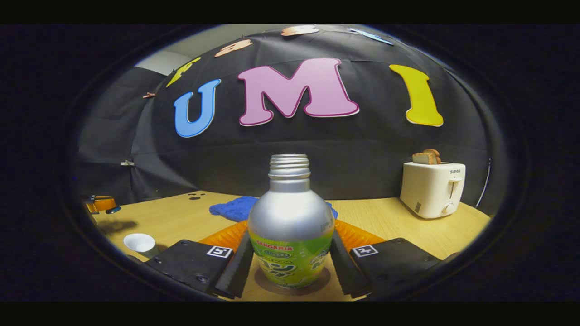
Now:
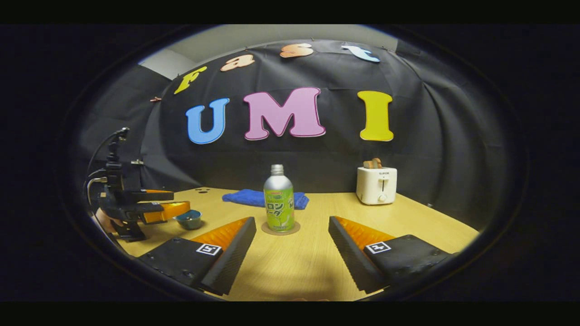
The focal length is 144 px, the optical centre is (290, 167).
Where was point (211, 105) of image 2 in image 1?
[200, 89]
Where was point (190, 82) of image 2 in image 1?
[182, 73]
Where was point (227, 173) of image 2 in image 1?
[221, 174]
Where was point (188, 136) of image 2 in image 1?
[175, 129]
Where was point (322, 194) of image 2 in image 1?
[352, 202]
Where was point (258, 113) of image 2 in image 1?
[258, 90]
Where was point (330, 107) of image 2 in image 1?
[359, 79]
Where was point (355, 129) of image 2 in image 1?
[398, 108]
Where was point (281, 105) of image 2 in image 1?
[288, 77]
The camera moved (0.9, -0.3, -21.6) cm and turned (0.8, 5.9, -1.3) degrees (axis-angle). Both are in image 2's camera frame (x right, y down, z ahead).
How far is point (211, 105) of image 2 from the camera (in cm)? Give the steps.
Same point in image 1: (200, 89)
Lens distortion: too large to triangulate
Depth by eye ≈ 62.2 cm
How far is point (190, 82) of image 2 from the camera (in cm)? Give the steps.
Same point in image 1: (182, 73)
Lens distortion: too large to triangulate
Depth by eye ≈ 65.0 cm
